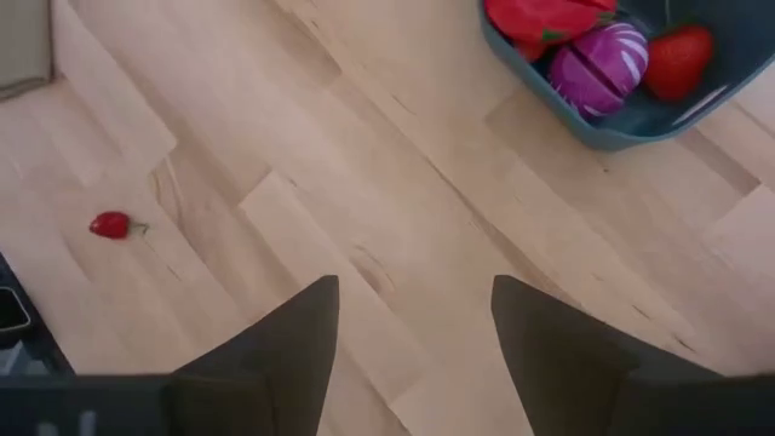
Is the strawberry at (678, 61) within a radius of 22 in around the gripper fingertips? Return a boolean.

true

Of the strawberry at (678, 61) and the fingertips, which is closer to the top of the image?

the strawberry at (678, 61)

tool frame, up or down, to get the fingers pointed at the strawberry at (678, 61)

up

